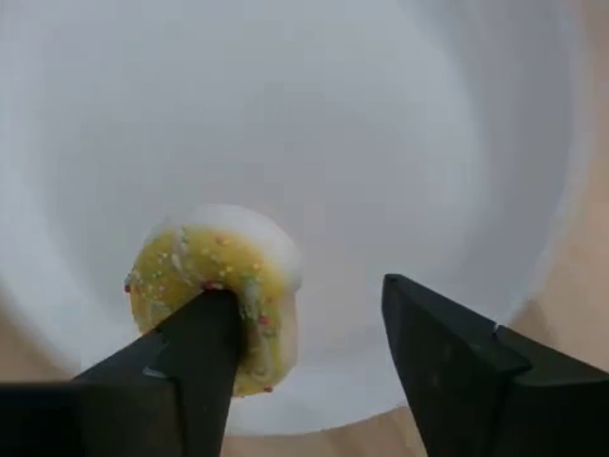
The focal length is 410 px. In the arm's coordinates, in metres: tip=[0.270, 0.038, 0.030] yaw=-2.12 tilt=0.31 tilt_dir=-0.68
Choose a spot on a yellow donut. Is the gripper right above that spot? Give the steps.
Yellow donut: at (216, 258)
Spot straight below the gripper: (307, 274)
Error right in the picture: about -0.026 m
Error up in the picture: about 0.012 m
Picture right, in the arm's axes = (cos(yaw), sin(yaw)) = (cos(-2.12), sin(-2.12)) = (-0.522, -0.853)
Picture up, in the arm's axes = (-sin(yaw), cos(yaw)) = (0.853, -0.522)
Move = error right * picture right + error up * picture up = -0.026 * (-0.522, -0.853) + 0.012 * (0.853, -0.522) = (0.024, 0.016) m
Goal = tip + move = (0.270, 0.038) + (0.024, 0.016) = (0.294, 0.054) m
Distance to move = sqrt(0.024^2 + 0.016^2) = 0.029 m
Lined up (within 0.02 m)? 0.029 >= 0.02, so no
